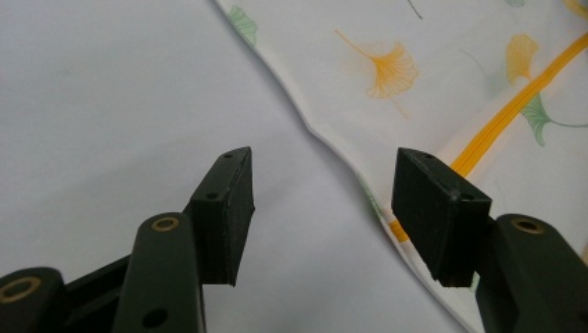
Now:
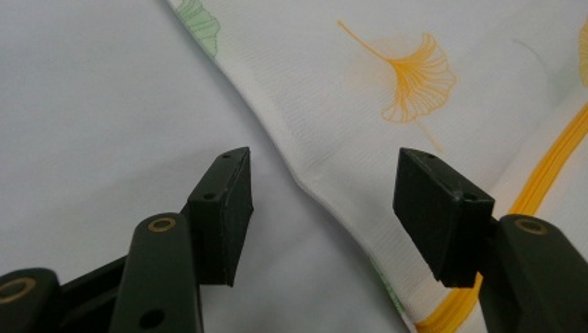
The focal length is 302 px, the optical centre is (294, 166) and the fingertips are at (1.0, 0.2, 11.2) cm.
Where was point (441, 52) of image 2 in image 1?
[408, 55]
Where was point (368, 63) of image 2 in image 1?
[356, 58]
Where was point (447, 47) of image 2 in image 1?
[412, 52]
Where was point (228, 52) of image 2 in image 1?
[262, 43]
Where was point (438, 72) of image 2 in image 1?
[406, 68]
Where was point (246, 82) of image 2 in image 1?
[274, 63]
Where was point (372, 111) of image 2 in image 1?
[359, 89]
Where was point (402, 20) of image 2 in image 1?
[381, 32]
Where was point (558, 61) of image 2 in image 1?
[492, 67]
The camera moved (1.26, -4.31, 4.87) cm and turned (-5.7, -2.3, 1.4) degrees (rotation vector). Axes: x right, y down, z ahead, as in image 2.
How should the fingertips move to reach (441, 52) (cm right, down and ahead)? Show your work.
In image 1: (408, 55)
Lens distortion: small
With the camera's turn undone = (408, 55) rotated by (5.7, 2.3, -1.4) degrees = (424, 14)
Disparity in y = 14 − 52 = -38 px
Pixels from centre = 14 − 166 = -152 px
Depth = (focal length × move down − pixels from centre × move ahead) ÷ disparity = (302 × (-4.31) − (-152) × 4.87) ÷ (-38) = (-1301.62 − (-740.24)) ÷ (-38) = -561.38 ÷ (-38) = 14.8 cm
Right of the camera = (x − centre x) × depth ÷ focal length = (441 − 294) × 14.8 ÷ 302 = 7.2 cm
Down from the camera = (y − centre y) × depth ÷ focal length = (52 − 166) × 14.8 ÷ 302 = -5.6 cm
Offset = (right, down, depth) − fingertips = (7.2, -5.6, 14.8) − (1.0, 0.2, 11.2) = (6.2, -5.8, 3.6) cm
Would closing now pinch that exact spot? no
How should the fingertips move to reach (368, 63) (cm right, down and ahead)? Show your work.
In image 1: (356, 58)
Lens distortion: small
With the camera's turn undone = (356, 58) rotated by (5.7, 2.3, -1.4) degrees = (369, 20)
Disparity in y = 20 − 63 = -43 px
Pixels from centre = 20 − 166 = -146 px
Depth = (focal length × move down − pixels from centre × move ahead) ÷ disparity = (302 × (-4.31) − (-146) × 4.87) ÷ (-43) = (-1301.62 − (-711.02)) ÷ (-43) = -590.6 ÷ (-43) = 13.7 cm
Right of the camera = (x − centre x) × depth ÷ focal length = (368 − 294) × 13.7 ÷ 302 = 3.4 cm
Down from the camera = (y − centre y) × depth ÷ focal length = (63 − 166) × 13.7 ÷ 302 = -4.7 cm
Offset = (right, down, depth) − fingertips = (3.4, -4.7, 13.7) − (1.0, 0.2, 11.2) = (2.4, -4.9, 2.5) cm
Would closing now pinch that exact spot? no
